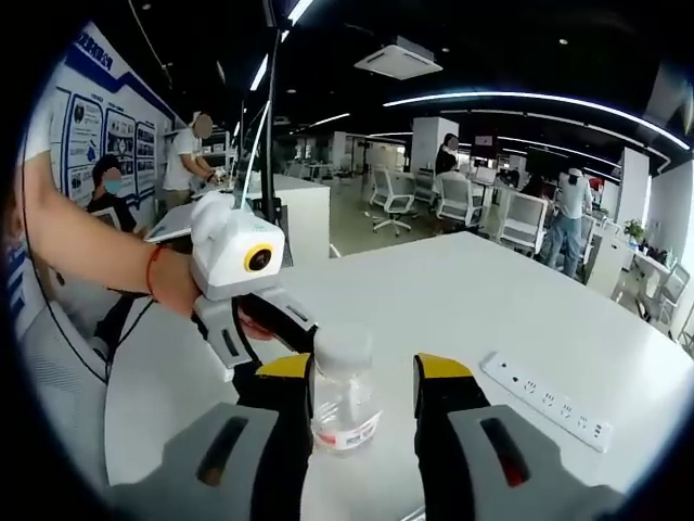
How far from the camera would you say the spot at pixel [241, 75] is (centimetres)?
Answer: 265.1 cm.
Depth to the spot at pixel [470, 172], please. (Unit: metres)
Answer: 3.277 m.
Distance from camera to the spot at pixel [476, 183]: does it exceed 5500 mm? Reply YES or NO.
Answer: NO.
